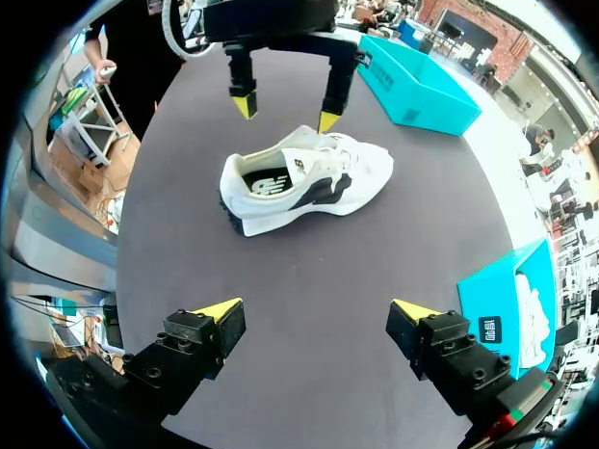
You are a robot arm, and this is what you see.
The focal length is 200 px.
the shoe at (x=305, y=180) range from camera - 0.23 metres
the spot at (x=478, y=232) range from camera - 0.34 metres
the spot at (x=432, y=89) range from camera - 0.31 metres
the spot at (x=339, y=313) range from camera - 0.27 metres
the spot at (x=443, y=107) range from camera - 0.36 metres
the spot at (x=207, y=227) range from camera - 0.30 metres
the spot at (x=325, y=192) range from camera - 0.27 metres
